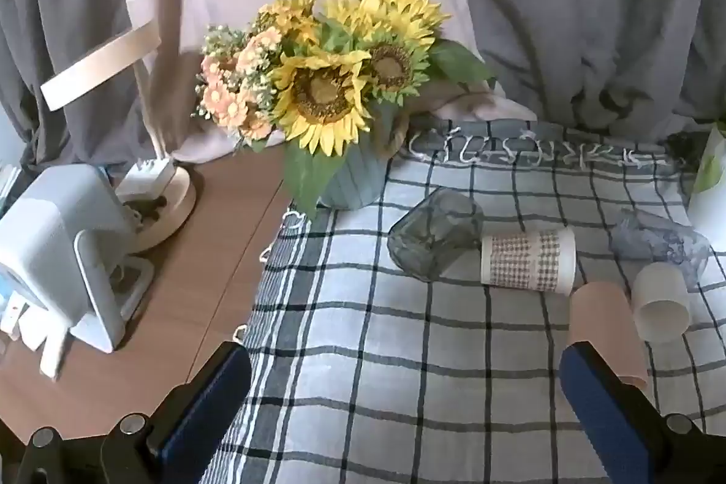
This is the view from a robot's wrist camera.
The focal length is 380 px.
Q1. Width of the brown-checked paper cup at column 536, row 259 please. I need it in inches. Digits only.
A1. 2.2

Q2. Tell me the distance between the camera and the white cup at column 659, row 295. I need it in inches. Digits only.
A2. 11.8

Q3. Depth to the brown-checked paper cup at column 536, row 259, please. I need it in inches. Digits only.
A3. 13.7

